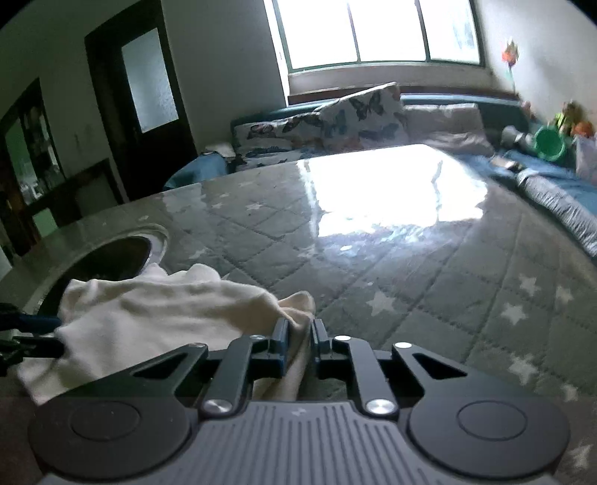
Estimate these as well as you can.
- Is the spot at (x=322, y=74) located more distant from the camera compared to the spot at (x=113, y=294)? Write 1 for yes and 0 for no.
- 1
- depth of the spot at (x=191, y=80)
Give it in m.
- Looks like 1.69 m.
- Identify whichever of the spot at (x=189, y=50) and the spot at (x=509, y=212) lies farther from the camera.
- The spot at (x=189, y=50), I'd say.
